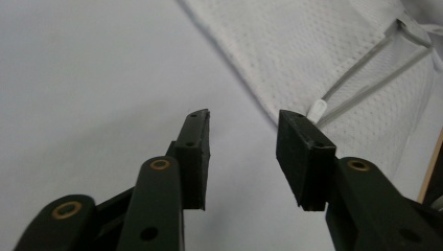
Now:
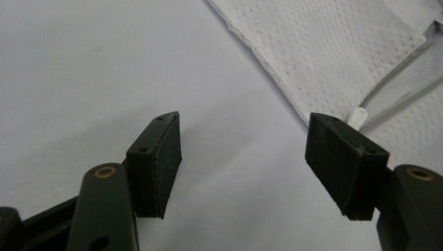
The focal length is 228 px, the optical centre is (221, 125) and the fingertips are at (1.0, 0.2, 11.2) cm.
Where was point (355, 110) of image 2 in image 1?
[316, 102]
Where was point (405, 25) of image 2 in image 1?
[367, 22]
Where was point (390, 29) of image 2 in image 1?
[353, 26]
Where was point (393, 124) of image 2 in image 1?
[350, 116]
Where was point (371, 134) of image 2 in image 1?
[330, 125]
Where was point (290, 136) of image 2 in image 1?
[253, 127]
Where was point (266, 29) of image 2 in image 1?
[232, 22]
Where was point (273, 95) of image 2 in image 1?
[237, 87]
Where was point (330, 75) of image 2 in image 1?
[295, 68]
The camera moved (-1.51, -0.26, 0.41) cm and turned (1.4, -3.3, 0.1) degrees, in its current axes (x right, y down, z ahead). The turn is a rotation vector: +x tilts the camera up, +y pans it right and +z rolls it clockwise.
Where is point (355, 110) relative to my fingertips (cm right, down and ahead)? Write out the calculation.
In image 1: (316, 102)
Lens distortion: small
With the camera's turn undone = (316, 102) rotated by (-1.4, 3.3, -0.1) degrees = (332, 107)
Disparity in x = 332 - 355 = -23 px
Pixels from centre = 332 - 221 = 111 px
Depth = (focal length * move right - pixels from centre * move ahead) / disparity = (228 * (-1.51) - 111 * 0.41) / (-23) = (-344.28 - 45.51) / (-23) = -389.79 / (-23) = 16.9 cm
Right of the camera = (x - centre x) * depth / focal length = (355 - 221) * 16.9 / 228 = 9.9 cm
Down from the camera = (y - centre y) * depth / focal length = (110 - 125) * 16.9 / 228 = -1.1 cm
Offset = (right, down, depth) - fingertips = (9.9, -1.1, 16.9) - (1.0, 0.2, 11.2) = (8.9, -1.3, 5.7) cm
Between the fingers? no
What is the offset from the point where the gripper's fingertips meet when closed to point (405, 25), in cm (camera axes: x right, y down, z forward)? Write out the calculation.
In image 1: (367, 22)
Lens distortion: small
With the camera's turn undone = (367, 22) rotated by (-1.4, 3.3, -0.1) degrees = (384, 24)
Disparity in x = 384 - 405 = -21 px
Pixels from centre = 384 - 221 = 163 px
Depth = (focal length * move right - pixels from centre * move ahead) / disparity = (228 * (-1.51) - 163 * 0.41) / (-21) = (-344.28 - 66.83) / (-21) = -411.11 / (-21) = 19.6 cm
Right of the camera ~ 16.0 cm
Down from the camera ~ -8.7 cm
Offset = (right, down, depth) - fingertips = (16.0, -8.7, 19.6) - (1.0, 0.2, 11.2) = (15.0, -8.9, 8.4) cm
Between the fingers? no
